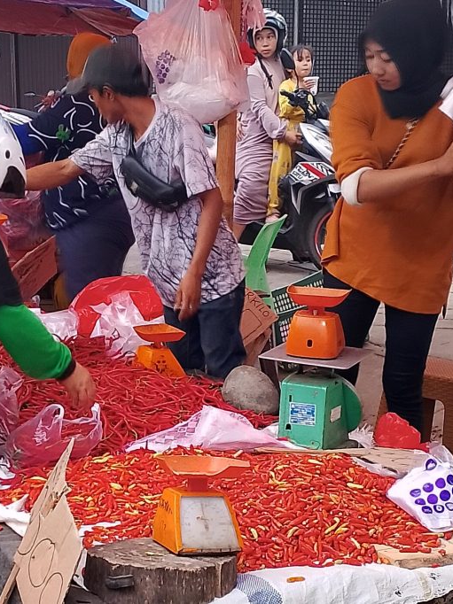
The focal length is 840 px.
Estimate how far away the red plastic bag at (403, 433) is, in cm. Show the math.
Edges: (373, 439), (424, 444)
Physical span ≈ 16.1 cm
Span in the image = sqrt((424 - 373)^2 + (444 - 439)^2) = 51 px
Depth = focal length * physical span / span in the image = 840 * 16.1 / 51 = 265.2 cm
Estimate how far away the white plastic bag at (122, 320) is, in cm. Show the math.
Edges: (95, 322), (163, 322)
Physical span ≈ 29.4 cm
Span in the image = 163 - 95 = 68 px
Depth = focal length * physical span / span in the image = 840 * 29.4 / 68 = 363.2 cm
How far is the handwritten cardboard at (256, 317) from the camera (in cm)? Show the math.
Edges: (253, 291), (245, 347)
Physical span ≈ 27.2 cm
Span in the image = sqrt((253 - 245)^2 + (347 - 291)^2) = 57 px
Depth = focal length * physical span / span in the image = 840 * 27.2 / 57 = 400.8 cm
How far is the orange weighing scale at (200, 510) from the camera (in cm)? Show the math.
Edges: (199, 454), (199, 555)
Physical span ≈ 22.0 cm
Span in the image = 555 - 454 = 101 px
Depth = focal length * physical span / span in the image = 840 * 22.0 / 101 = 183.0 cm
